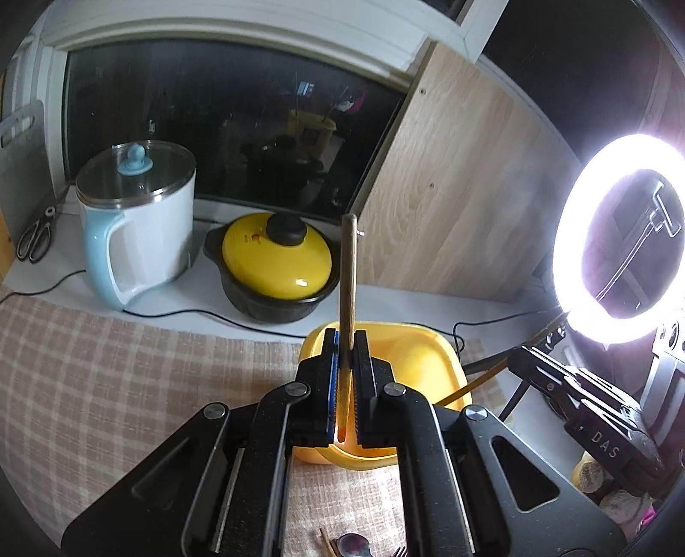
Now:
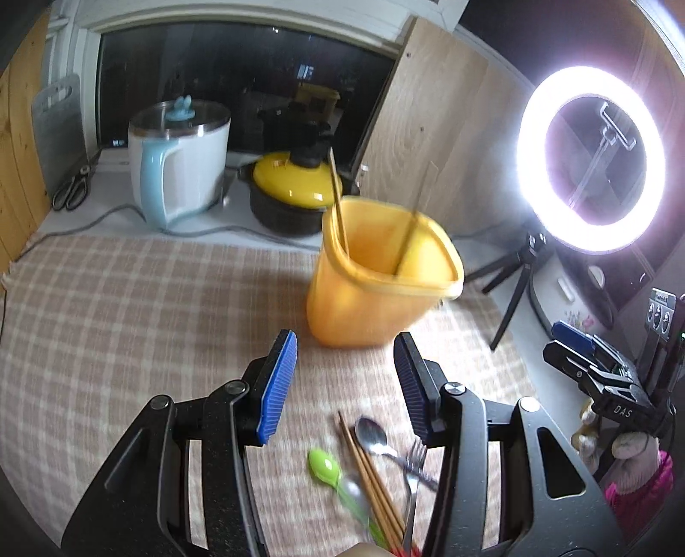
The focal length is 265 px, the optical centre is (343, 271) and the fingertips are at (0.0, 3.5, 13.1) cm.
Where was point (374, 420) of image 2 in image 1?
[358, 532]
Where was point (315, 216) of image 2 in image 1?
[297, 308]
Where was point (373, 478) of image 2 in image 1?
out of view
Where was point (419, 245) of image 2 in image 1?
[421, 358]
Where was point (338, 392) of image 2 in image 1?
[320, 509]
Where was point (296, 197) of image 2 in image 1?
[272, 285]
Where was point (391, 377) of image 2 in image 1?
[378, 487]
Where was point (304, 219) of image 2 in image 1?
[283, 311]
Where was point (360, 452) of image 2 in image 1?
out of view
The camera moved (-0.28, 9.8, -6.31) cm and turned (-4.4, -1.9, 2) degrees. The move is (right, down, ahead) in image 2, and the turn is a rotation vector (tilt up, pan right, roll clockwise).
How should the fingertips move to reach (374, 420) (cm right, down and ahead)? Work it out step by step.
Same point in image 1: (358, 532)
Lens distortion: too large to triangulate
Depth by eye: about 25.3 cm
Right of the camera: about 3.4 cm
Down from the camera: about 16.2 cm
Offset = (right, down, depth) - fingertips = (3.4, 16.2, 25.3) - (0.0, 3.5, 13.1) = (3.4, 12.7, 12.2) cm
Is that point where the fingertips would close? no
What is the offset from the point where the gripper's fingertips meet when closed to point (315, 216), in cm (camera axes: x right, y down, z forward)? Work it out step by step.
Same point in image 1: (297, 308)
Lens distortion: small
With the camera's turn undone = (297, 308) rotated by (4.4, 1.9, -2) degrees = (307, 289)
Disparity in y = 289 - 216 = 73 px
Pixels from centre = 289 - 271 = 18 px
Depth = (focal length * move down - pixels from centre * move ahead) / disparity = (265 * 9.8 - 18 * (-6.31)) / 73 = (2597 - (-113.58)) / 73 = 2710.58 / 73 = 37.1 cm
Right of the camera = (x - centre x) * depth / focal length = (315 - 343) * 37.1 / 265 = -3.9 cm
Down from the camera = (y - centre y) * depth / focal length = (216 - 271) * 37.1 / 265 = -7.7 cm
Offset = (right, down, depth) - fingertips = (-3.9, -7.7, 37.1) - (0.0, 3.5, 13.1) = (-3.9, -11.2, 24.0) cm
Is that point where the fingertips would close? no
